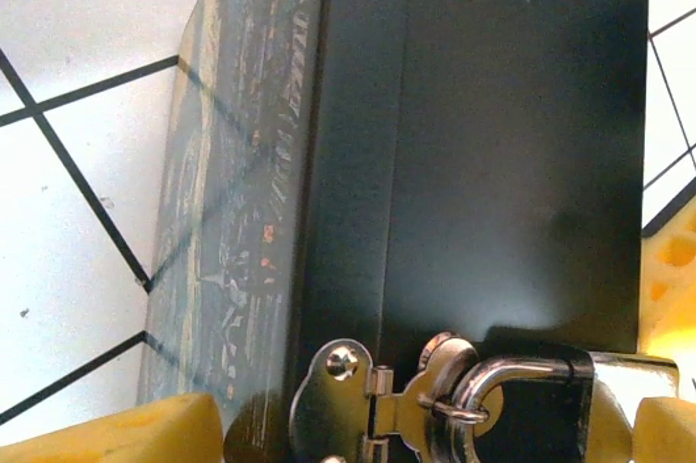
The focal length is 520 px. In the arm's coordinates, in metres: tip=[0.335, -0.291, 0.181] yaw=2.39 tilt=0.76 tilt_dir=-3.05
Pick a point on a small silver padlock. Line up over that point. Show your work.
Small silver padlock: pixel (617, 424)
Going straight down, the gripper lands at: (425, 421)
Offset right in the picture ≈ 0.033 m
Offset up in the picture ≈ -0.001 m
Picture right, in the arm's axes = (cos(yaw), sin(yaw)) = (cos(2.39), sin(2.39)) = (-0.731, 0.683)
Picture up, in the arm's axes = (-sin(yaw), cos(yaw)) = (-0.683, -0.731)
Move = offset right × picture right + offset up × picture up = 0.033 × (-0.731, 0.683) + (-0.001) × (-0.683, -0.731) = (-0.023, 0.023) m
Goal = tip + move = (0.335, -0.291) + (-0.023, 0.023) = (0.312, -0.268) m
Distance to move = √((-0.023)² + 0.023²) = 0.033 m
Lined up before the move (within 0.02 m)? 0.033 ≥ 0.02, so no
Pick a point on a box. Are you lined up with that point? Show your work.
Box: pixel (525, 112)
Going straight down, the gripper lands at: (425, 421)
Offset right in the picture ≈ 0.018 m
Offset up in the picture ≈ 0.058 m
Picture right, in the arm's axes = (cos(yaw), sin(yaw)) = (cos(2.39), sin(2.39)) = (-0.731, 0.683)
Picture up, in the arm's axes = (-sin(yaw), cos(yaw)) = (-0.683, -0.731)
Move = offset right × picture right + offset up × picture up = 0.018 × (-0.731, 0.683) + 0.058 × (-0.683, -0.731) = (-0.053, -0.030) m
Goal = tip + move = (0.335, -0.291) + (-0.053, -0.030) = (0.282, -0.321) m
Distance to move = √((-0.053)² + (-0.030)²) = 0.061 m
Lined up (within 0.02 m)? 0.061 ≥ 0.02, so no
